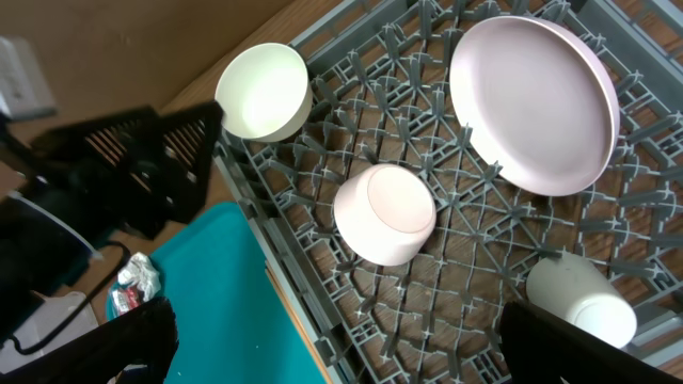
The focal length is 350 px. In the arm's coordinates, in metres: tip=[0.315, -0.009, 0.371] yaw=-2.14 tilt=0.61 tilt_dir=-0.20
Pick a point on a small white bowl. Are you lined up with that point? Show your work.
Small white bowl: pixel (264, 94)
Going straight down, the gripper lands at: (405, 257)
Error right in the picture ≈ -0.163 m
Error up in the picture ≈ 0.193 m
Picture right, in the arm's axes = (cos(yaw), sin(yaw)) = (cos(-2.14), sin(-2.14)) = (-0.539, -0.842)
Picture up, in the arm's axes = (-sin(yaw), cos(yaw)) = (0.842, -0.539)
Move = error right × picture right + error up × picture up = -0.163 × (-0.539, -0.842) + 0.193 × (0.842, -0.539) = (0.250, 0.033) m
New position = tip + move = (0.315, -0.009) + (0.250, 0.033) = (0.565, 0.024) m
Length of the move = √(0.250² + 0.033²) = 0.252 m
Lined up (within 0.02 m)? 0.252 ≥ 0.02, so no
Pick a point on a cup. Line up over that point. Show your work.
Cup: pixel (570, 289)
Going straight down, the gripper lands at: (405, 257)
Error right in the picture ≈ 0.156 m
Error up in the picture ≈ -0.028 m
Picture right, in the arm's axes = (cos(yaw), sin(yaw)) = (cos(-2.14), sin(-2.14)) = (-0.539, -0.842)
Picture up, in the arm's axes = (-sin(yaw), cos(yaw)) = (0.842, -0.539)
Move = error right × picture right + error up × picture up = 0.156 × (-0.539, -0.842) + (-0.028) × (0.842, -0.539) = (-0.108, -0.116) m
New position = tip + move = (0.315, -0.009) + (-0.108, -0.116) = (0.207, -0.125) m
Length of the move = √((-0.108)² + (-0.116)²) = 0.158 m
Lined up already (within 0.02 m)? 0.158 ≥ 0.02, so no
